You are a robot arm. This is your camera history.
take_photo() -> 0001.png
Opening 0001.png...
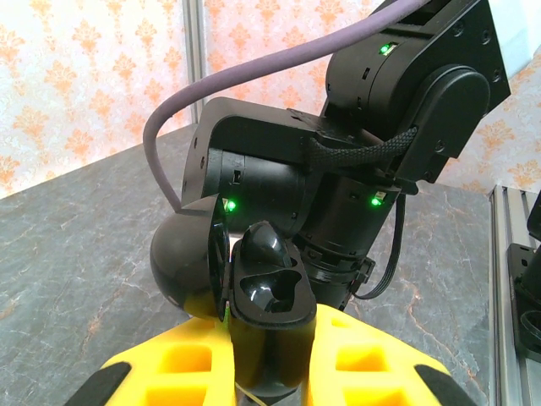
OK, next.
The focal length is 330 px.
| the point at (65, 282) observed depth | 39 centimeters |
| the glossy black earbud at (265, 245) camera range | 9 centimeters |
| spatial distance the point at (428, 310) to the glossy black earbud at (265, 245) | 35 centimeters |
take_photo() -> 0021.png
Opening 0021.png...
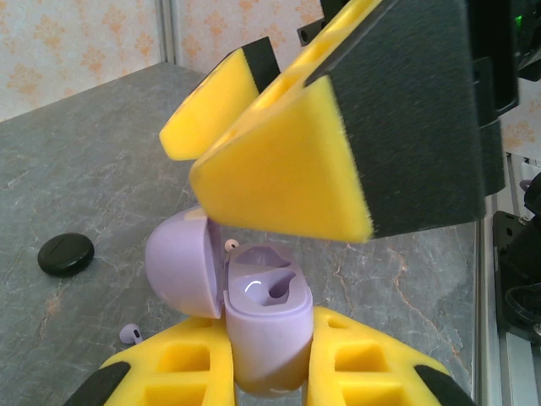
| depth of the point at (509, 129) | 59 centimeters |
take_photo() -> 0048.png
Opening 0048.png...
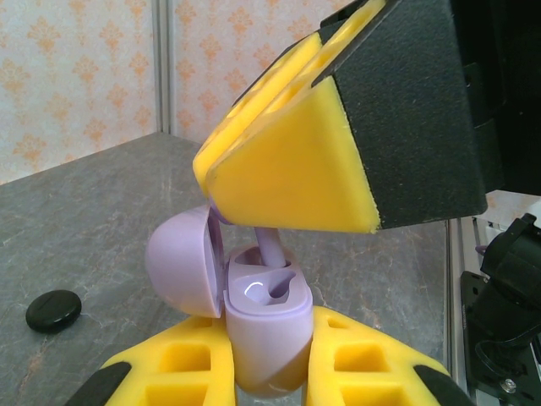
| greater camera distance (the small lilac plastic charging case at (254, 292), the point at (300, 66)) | the point at (300, 66) |
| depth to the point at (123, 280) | 41 centimeters |
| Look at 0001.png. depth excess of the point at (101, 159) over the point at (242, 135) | 56 centimeters |
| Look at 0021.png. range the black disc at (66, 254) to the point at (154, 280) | 30 centimeters |
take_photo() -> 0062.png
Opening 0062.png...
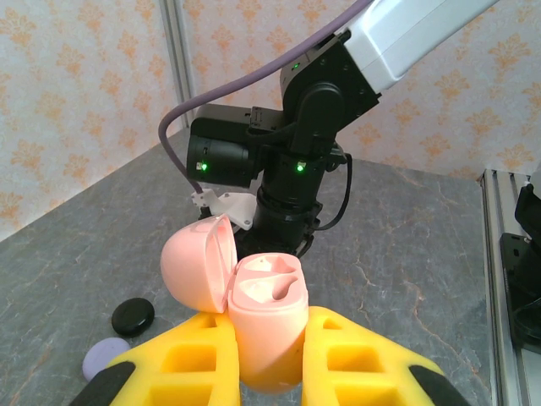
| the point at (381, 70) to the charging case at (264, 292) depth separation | 15 centimeters |
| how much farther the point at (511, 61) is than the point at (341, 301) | 14 centimeters |
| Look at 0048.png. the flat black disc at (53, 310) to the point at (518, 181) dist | 39 centimeters |
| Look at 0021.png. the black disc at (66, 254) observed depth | 32 centimeters |
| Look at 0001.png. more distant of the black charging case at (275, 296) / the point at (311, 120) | the point at (311, 120) |
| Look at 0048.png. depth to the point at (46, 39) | 58 centimeters |
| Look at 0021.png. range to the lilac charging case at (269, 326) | 7 centimeters |
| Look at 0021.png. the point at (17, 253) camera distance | 34 centimeters |
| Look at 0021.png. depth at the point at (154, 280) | 7 centimeters |
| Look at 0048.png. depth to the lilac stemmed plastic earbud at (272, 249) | 9 centimeters |
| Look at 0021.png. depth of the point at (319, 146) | 6 centimeters |
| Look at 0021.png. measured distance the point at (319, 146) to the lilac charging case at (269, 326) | 4 centimeters |
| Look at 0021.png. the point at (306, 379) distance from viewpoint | 7 centimeters |
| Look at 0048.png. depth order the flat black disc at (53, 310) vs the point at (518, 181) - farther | the flat black disc at (53, 310) |
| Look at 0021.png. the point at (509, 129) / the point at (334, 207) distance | 69 centimeters |
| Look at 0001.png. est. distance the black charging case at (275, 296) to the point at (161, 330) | 30 centimeters |
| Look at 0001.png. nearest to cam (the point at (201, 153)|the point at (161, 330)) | the point at (201, 153) |
